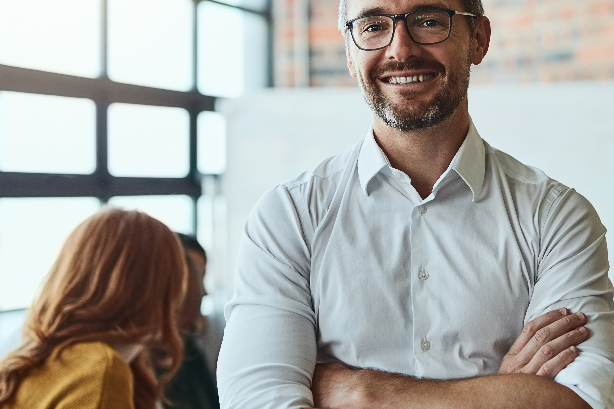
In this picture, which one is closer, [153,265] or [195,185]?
[153,265]

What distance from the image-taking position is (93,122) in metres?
4.21

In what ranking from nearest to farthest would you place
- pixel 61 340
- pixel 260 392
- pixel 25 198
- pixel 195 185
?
pixel 260 392 → pixel 61 340 → pixel 25 198 → pixel 195 185

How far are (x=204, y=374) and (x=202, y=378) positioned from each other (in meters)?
0.03

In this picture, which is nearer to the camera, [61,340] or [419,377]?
[419,377]

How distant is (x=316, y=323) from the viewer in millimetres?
1576

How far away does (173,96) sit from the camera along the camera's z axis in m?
4.55

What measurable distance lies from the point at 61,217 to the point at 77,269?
7.09ft

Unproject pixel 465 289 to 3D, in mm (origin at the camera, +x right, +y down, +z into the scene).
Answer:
(268, 145, 1529)

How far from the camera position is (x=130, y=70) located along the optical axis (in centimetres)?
438

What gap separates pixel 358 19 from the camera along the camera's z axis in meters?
1.62

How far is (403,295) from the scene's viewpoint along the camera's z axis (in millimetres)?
1552

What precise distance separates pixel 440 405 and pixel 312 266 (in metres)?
0.34

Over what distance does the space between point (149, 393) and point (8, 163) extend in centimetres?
202

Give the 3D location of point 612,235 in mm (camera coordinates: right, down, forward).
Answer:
(1261, 129, 3680)

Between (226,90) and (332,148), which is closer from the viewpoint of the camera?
(332,148)

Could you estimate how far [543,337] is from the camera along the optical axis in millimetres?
1448

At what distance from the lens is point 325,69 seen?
4.80 metres

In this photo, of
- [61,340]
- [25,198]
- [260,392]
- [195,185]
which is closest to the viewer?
[260,392]

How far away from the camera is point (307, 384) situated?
1.50 metres

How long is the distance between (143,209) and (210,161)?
1769 mm

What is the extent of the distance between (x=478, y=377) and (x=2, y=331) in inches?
98.7

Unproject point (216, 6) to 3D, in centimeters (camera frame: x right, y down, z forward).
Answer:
(-46, -103, 479)
